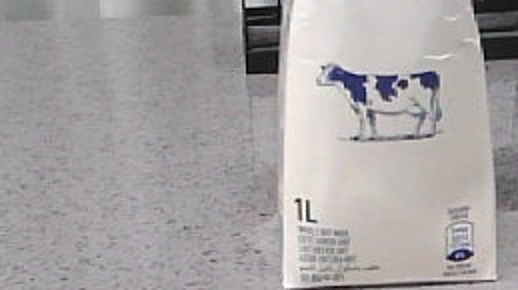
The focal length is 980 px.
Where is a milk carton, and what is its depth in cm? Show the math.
Pixel: (385, 119)
Opposite edges: (289, 8), (471, 8)
Size in the image = 471 − 289 = 182 px
Real size ≈ 5.5 cm
Depth = focal length × real size ÷ size in the image = 980 × 5.5 ÷ 182 = 29.6 cm
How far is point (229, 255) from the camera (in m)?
0.370
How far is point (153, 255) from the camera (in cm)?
37.3
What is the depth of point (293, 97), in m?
0.311
